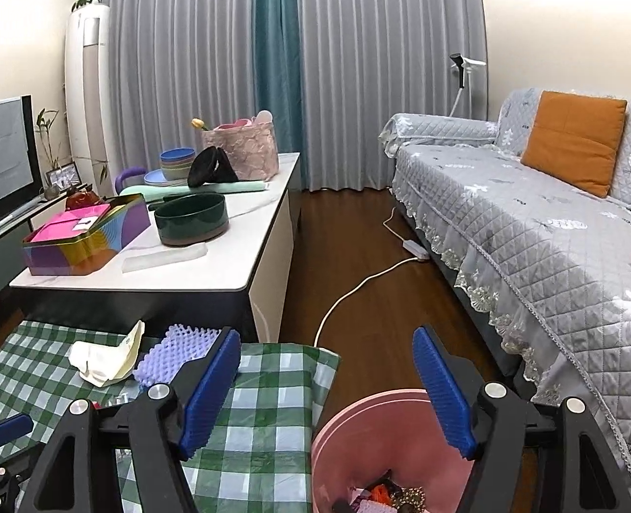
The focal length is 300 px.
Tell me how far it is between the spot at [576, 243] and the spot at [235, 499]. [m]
~0.657 m
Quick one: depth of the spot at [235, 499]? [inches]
~8.5 in
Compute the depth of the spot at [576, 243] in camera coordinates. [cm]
~40.9 cm
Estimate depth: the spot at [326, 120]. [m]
~1.981 m
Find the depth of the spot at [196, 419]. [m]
~0.071 m
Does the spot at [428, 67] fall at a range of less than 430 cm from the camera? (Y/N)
Y
